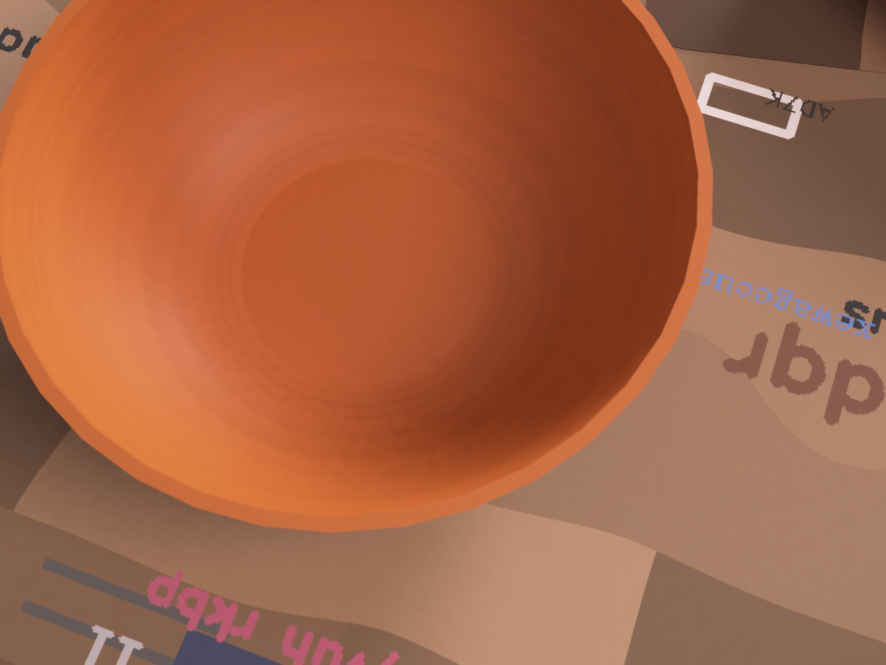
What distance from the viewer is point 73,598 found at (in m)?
0.27

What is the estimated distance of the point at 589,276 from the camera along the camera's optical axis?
0.28 metres

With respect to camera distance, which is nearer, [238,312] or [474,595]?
[474,595]

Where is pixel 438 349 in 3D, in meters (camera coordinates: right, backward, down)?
(-0.001, -0.285, 0.004)

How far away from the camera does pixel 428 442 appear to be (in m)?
0.27

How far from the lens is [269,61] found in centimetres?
29.7

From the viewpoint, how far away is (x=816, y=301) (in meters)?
0.29

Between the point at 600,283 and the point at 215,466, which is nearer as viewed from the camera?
the point at 215,466

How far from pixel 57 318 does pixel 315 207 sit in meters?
0.07

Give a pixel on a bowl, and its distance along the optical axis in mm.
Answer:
(348, 242), 295 mm

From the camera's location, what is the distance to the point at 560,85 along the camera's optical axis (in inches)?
11.25

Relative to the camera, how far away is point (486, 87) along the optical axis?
29.7 centimetres

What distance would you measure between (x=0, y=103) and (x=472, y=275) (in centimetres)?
13.3

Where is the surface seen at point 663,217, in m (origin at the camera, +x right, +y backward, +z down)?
(0.047, -0.259, -0.024)

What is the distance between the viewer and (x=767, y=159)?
30.7 centimetres

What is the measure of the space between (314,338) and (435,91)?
2.71 inches

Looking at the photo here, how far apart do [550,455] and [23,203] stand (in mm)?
123
